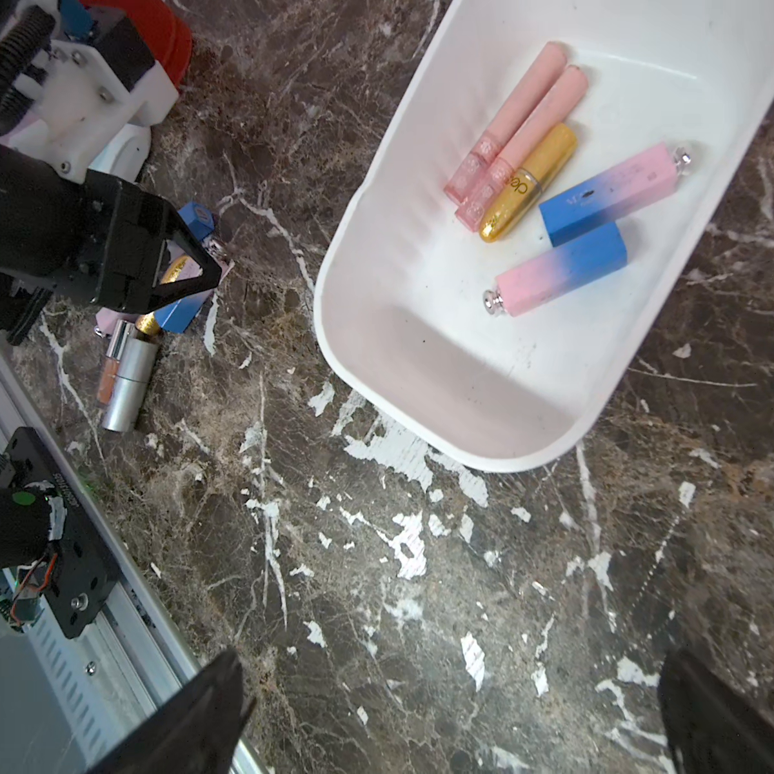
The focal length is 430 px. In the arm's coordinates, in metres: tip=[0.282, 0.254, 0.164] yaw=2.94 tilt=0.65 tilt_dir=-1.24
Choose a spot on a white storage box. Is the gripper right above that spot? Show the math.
White storage box: at (500, 388)
Spot straight below the gripper: (555, 510)
Gap right in the image ≈ -0.032 m
Gap up in the image ≈ 0.065 m
Image right, in the arm's axes = (cos(yaw), sin(yaw)) = (cos(2.94), sin(2.94)) = (-0.980, 0.200)
Image up, in the arm's axes = (-sin(yaw), cos(yaw)) = (-0.200, -0.980)
Move = gap right × image right + gap up × image up = -0.032 × (-0.980, 0.200) + 0.065 × (-0.200, -0.980) = (0.018, -0.070) m
New position = tip + move = (0.282, 0.254) + (0.018, -0.070) = (0.300, 0.184) m
Length of the move = √(0.018² + (-0.070)²) = 0.072 m
Lined up (within 0.02 m)? 0.072 ≥ 0.02, so no
